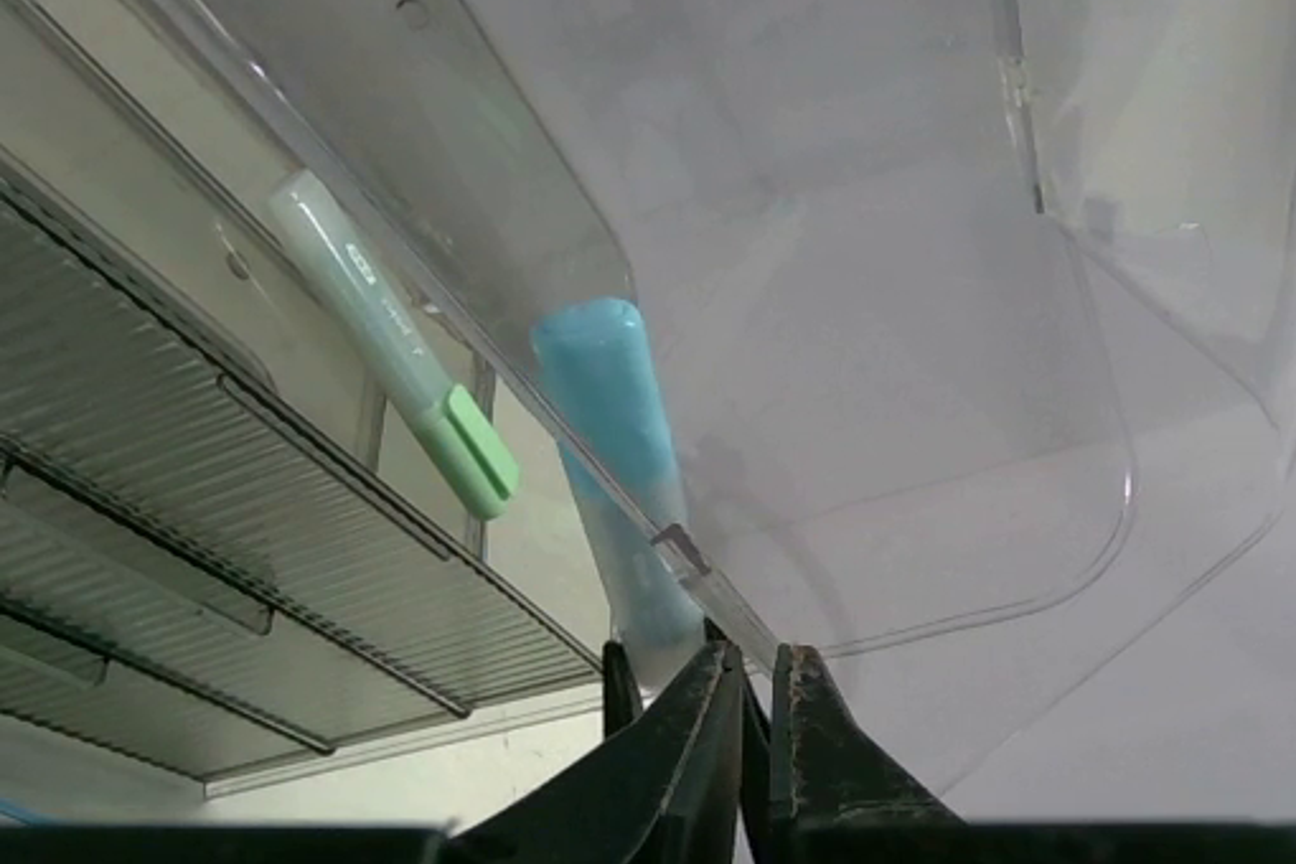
Input: From the camera, how far is the mint-green marker at (x=395, y=341)?
Output: Depth: 30.1cm.
Input: What length does the mint-green marker at (x=395, y=341) have?
Output: Roughly 11.2cm at its longest.
Input: How wide is the mint-green marker at (x=395, y=341), for grasping purposes?
Output: It measures about 1.9cm.
